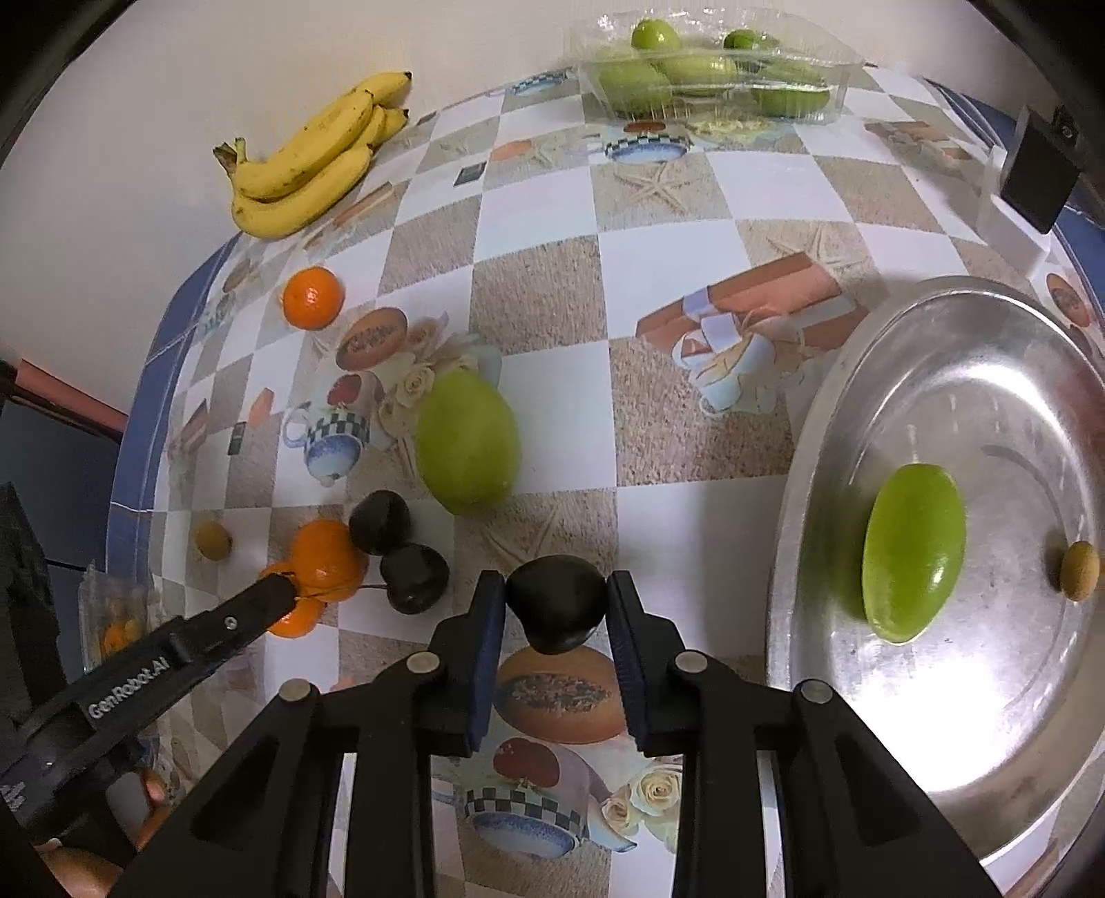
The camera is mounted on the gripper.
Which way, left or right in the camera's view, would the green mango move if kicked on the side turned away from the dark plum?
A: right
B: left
B
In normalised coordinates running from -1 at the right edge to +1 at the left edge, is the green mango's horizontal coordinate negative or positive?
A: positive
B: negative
B
